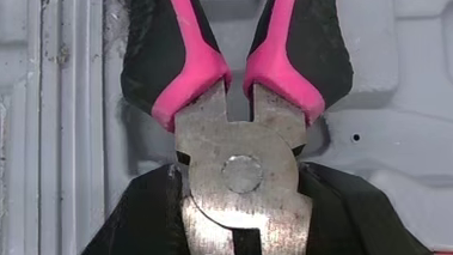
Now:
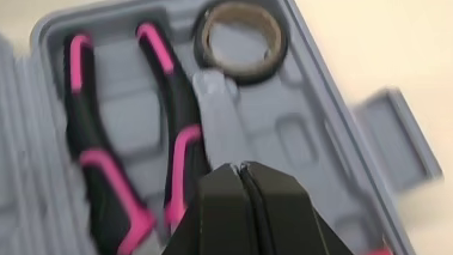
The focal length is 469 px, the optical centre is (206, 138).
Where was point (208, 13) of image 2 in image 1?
out of view
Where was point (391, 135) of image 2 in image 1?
out of view
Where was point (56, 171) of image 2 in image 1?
[93, 6]
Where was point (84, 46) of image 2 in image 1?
out of view
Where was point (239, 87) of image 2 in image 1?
out of view
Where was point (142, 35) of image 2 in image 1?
out of view
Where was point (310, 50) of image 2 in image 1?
out of view
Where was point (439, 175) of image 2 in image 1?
out of view
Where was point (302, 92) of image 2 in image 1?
out of view
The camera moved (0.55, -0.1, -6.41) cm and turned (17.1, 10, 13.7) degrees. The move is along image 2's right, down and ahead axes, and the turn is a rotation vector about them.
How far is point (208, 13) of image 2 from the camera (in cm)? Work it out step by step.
Match in image 1: out of view, so can't triangulate
Depth by eye: about 21.5 cm
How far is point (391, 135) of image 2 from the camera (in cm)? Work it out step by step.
Match in image 1: out of view, so can't triangulate
Depth by eye: about 18.4 cm
